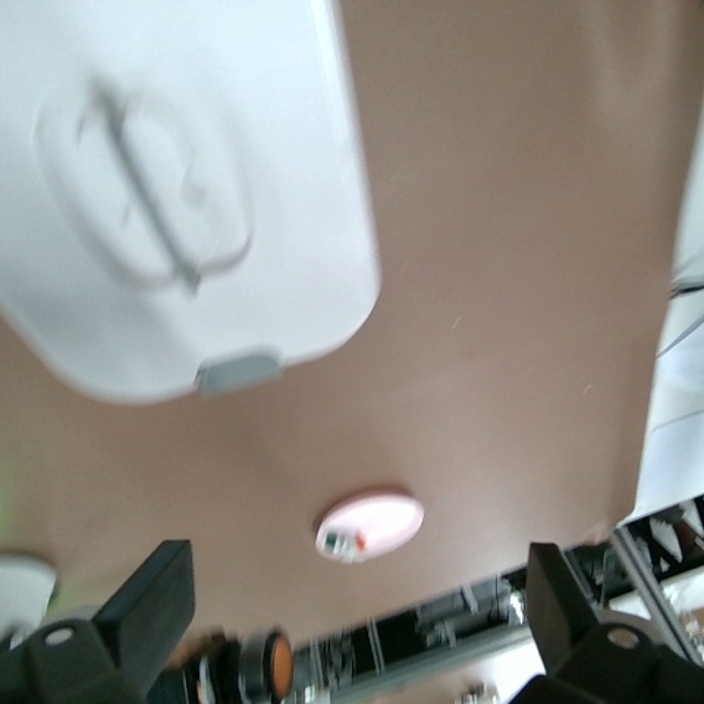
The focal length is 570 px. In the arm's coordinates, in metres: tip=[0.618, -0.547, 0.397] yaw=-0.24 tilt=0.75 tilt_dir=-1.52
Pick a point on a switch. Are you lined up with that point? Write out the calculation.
Switch: at (264, 665)
Where the gripper would land, going straight down: (264, 175)
Error right in the image ≈ -0.055 m
Error up in the image ≈ -0.168 m
Image right, in the arm's axes = (cos(yaw), sin(yaw)) = (cos(-0.24), sin(-0.24)) = (0.971, -0.238)
Image up, in the arm's axes = (-sin(yaw), cos(yaw)) = (0.238, 0.971)
Move = error right × image right + error up × image up = -0.055 × (0.971, -0.238) + (-0.168) × (0.238, 0.971) = (-0.093, -0.150) m
New position = tip + move = (0.618, -0.547) + (-0.093, -0.150) = (0.525, -0.697) m
Distance to move = √((-0.093)² + (-0.150)²) = 0.176 m
Lined up (within 0.02 m)? 0.176 ≥ 0.02, so no
